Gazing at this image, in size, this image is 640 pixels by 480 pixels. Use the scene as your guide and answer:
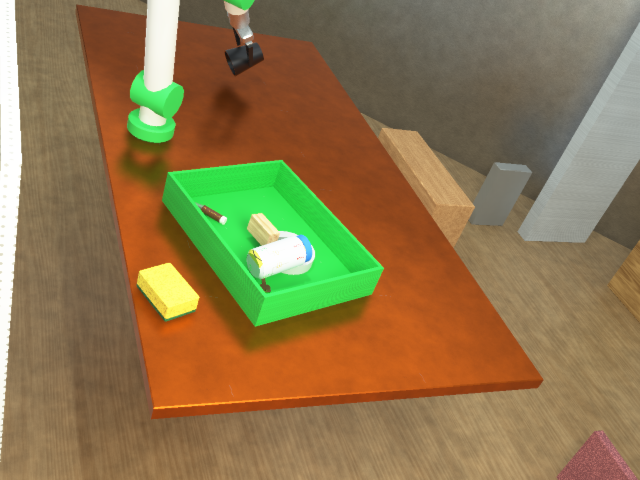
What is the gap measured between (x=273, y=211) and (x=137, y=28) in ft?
3.05

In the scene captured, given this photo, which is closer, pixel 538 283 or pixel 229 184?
pixel 229 184

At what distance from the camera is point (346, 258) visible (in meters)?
1.57

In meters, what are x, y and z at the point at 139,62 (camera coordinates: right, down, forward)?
(-0.514, -0.505, 2.048)

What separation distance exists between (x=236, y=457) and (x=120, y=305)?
2.277ft

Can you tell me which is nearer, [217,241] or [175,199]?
[217,241]

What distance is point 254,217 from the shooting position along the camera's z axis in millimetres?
1510

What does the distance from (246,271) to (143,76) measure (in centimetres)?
62.1

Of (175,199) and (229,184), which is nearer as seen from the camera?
(175,199)

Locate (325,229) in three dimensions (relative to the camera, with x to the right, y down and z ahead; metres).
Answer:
(0.012, -0.023, 1.611)

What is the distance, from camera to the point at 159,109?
1.69m

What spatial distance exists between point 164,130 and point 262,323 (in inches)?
24.57

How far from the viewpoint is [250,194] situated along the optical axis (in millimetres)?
1687

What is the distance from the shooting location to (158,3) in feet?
4.97

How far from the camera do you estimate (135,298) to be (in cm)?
131.4

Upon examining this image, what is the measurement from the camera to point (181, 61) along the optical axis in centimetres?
213.4

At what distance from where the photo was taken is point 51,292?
2.42 metres
